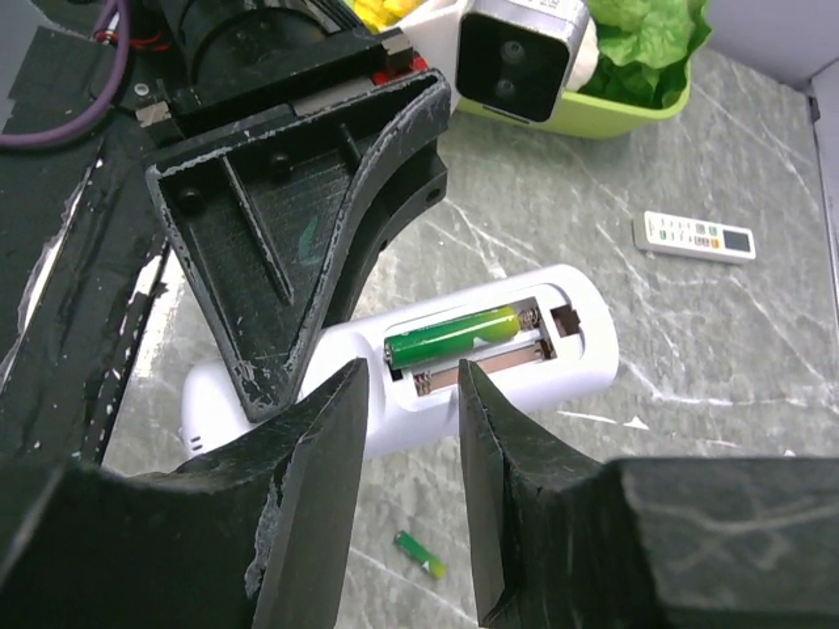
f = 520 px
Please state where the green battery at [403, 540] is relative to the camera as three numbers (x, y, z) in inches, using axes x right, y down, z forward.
-0.7, 6.5, 14.6
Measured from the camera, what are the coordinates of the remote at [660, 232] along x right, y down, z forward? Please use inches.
9.2, -3.2, 20.5
